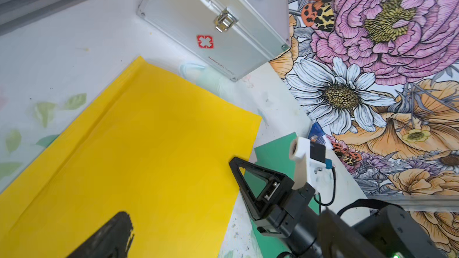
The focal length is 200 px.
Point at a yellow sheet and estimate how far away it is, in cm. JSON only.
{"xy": [141, 156], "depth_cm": 26.8}
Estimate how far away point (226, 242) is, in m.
0.341
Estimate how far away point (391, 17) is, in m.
0.441
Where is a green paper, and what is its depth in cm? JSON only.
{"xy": [272, 153], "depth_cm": 50.0}
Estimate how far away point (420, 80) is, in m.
0.501
